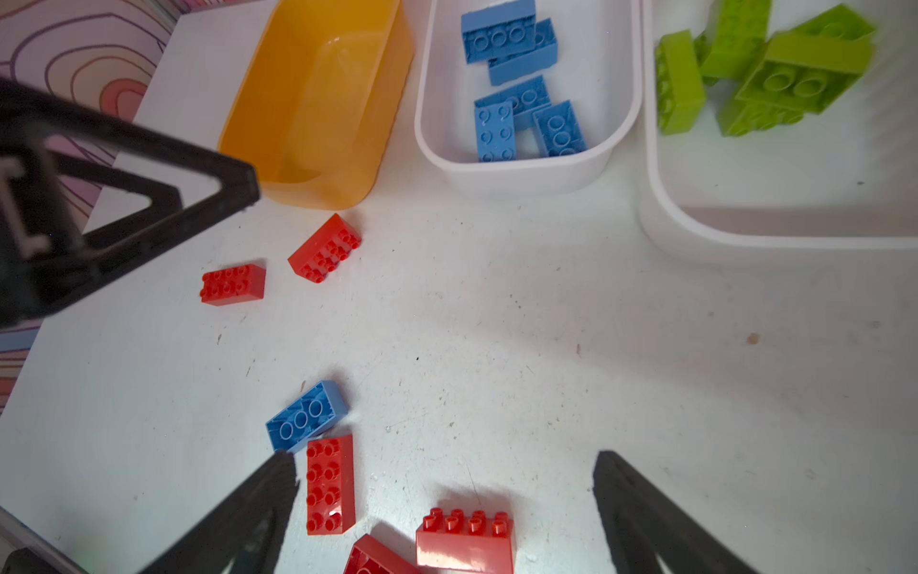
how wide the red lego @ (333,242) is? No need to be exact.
35 mm
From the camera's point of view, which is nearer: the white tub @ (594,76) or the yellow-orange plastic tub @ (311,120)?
The white tub
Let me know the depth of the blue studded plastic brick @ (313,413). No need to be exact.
276 mm
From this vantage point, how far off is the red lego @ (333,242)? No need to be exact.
304 mm
